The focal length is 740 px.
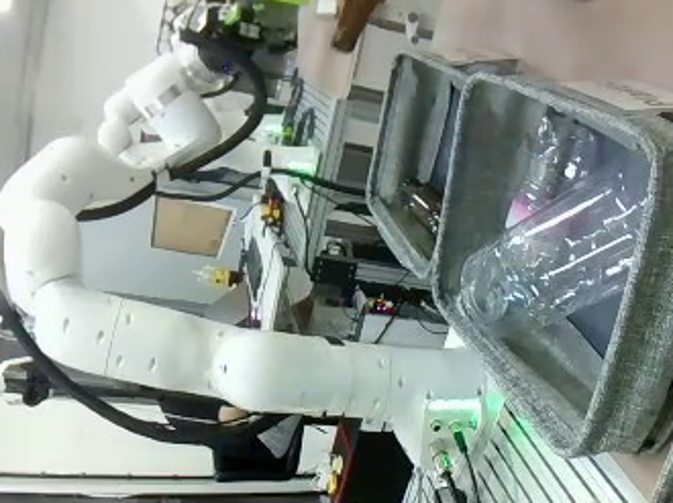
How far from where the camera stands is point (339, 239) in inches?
105.36

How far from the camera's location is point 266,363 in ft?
3.120

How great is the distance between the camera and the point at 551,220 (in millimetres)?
563

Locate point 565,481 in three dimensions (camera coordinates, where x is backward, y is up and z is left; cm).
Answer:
(-80.4, -26.5, -26.8)

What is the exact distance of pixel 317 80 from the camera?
103.67 inches

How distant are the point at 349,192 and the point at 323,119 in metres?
0.310

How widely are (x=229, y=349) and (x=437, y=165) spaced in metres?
0.367

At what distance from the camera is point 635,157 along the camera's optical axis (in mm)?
546

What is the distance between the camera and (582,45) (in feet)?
2.174

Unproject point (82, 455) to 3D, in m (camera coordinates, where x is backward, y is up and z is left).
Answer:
(-3.887, -1.118, 1.441)

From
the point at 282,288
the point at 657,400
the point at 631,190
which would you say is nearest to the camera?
the point at 657,400

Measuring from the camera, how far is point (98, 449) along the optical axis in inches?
155.87

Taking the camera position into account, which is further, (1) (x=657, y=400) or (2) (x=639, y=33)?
(2) (x=639, y=33)

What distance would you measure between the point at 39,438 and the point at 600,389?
160.27 inches

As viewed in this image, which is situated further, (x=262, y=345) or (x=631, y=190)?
(x=262, y=345)

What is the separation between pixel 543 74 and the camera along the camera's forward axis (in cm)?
73.6

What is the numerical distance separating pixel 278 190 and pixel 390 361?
1665 millimetres

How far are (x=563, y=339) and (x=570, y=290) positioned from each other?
54 millimetres

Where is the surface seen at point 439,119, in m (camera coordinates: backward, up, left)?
(-0.970, 0.178, -0.135)

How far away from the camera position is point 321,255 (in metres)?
2.561

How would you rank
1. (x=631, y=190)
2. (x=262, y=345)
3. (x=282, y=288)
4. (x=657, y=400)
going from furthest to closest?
(x=282, y=288) → (x=262, y=345) → (x=631, y=190) → (x=657, y=400)

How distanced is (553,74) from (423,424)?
1.760ft

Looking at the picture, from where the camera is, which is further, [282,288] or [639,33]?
[282,288]
